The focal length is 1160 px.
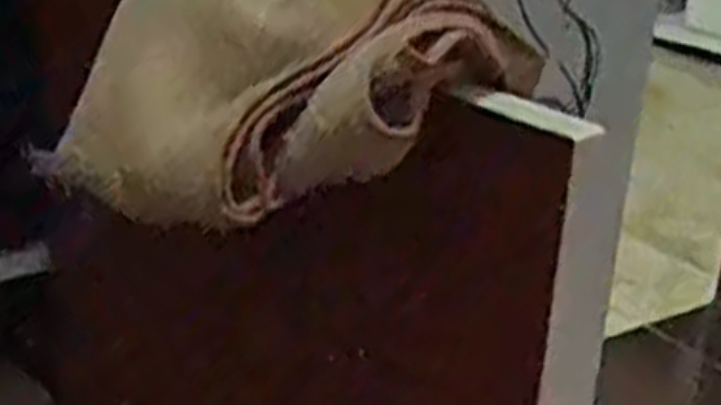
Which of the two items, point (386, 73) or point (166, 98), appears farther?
point (166, 98)

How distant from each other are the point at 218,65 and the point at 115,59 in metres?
0.052

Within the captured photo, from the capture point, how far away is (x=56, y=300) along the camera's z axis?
601 mm

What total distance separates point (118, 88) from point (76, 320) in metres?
0.231

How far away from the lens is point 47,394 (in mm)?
616

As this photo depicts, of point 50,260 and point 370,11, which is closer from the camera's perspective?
point 370,11

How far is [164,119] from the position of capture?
383mm

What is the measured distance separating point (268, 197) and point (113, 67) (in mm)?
102

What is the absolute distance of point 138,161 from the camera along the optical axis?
0.382 meters

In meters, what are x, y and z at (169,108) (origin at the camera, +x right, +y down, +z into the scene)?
(-0.062, -0.030, 0.383)

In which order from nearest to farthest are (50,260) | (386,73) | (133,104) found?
(386,73), (133,104), (50,260)

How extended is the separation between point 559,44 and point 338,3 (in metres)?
0.385

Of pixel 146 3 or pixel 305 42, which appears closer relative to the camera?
pixel 305 42

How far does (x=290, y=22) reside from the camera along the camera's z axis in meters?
0.366

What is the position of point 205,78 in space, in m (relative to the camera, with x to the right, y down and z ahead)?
(-0.050, -0.040, 0.380)

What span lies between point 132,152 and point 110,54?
0.156ft

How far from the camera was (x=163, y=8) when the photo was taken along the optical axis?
1.330 ft

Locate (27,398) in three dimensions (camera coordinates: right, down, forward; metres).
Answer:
(-0.175, 0.103, 0.617)

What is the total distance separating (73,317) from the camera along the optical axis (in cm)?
60.1

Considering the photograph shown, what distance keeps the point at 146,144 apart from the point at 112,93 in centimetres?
3.3

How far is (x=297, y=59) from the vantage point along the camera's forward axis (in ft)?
1.178

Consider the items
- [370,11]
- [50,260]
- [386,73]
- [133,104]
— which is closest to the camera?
[386,73]

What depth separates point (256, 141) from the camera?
334 mm
